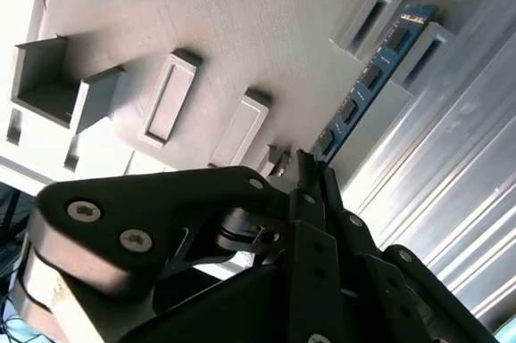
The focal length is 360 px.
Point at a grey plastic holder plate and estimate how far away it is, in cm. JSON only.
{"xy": [179, 70], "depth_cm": 20.3}
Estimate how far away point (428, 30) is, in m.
0.179
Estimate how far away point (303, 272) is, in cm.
8.4
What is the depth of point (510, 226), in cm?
27.3
